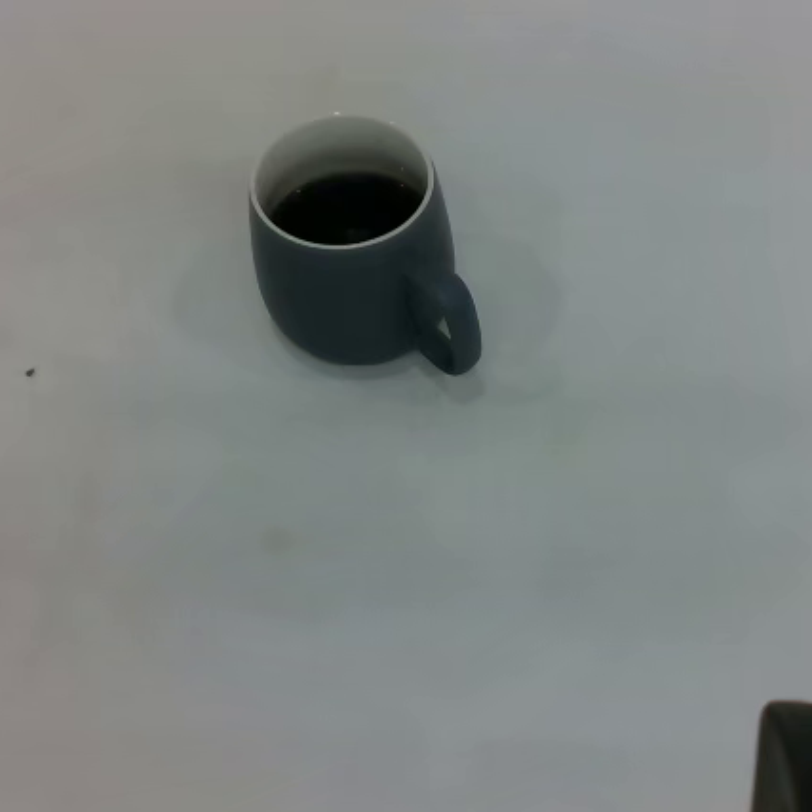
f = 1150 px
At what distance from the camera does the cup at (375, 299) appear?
The cup at (375, 299) sits about 51.7 cm away.
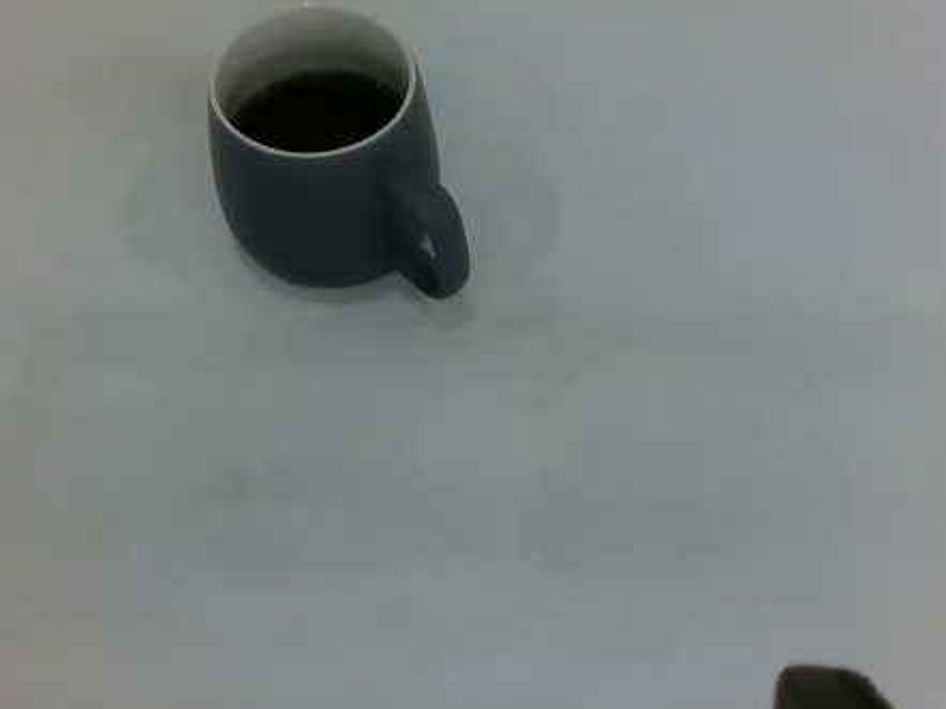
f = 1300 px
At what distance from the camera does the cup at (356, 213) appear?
The cup at (356, 213) sits about 51.8 cm away.
